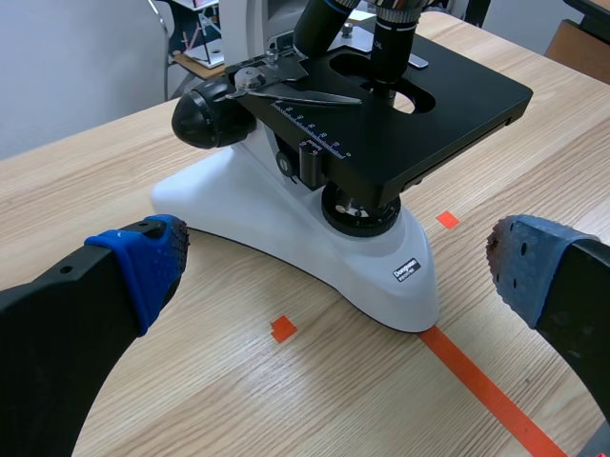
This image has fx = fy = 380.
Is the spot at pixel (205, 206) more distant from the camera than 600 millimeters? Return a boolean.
False
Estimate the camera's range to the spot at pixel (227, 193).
351 millimeters
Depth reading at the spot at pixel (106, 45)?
1240 millimeters
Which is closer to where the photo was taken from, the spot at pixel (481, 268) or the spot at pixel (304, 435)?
The spot at pixel (304, 435)
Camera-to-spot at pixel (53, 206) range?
416 millimeters
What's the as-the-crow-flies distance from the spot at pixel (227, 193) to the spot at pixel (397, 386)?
224 millimeters
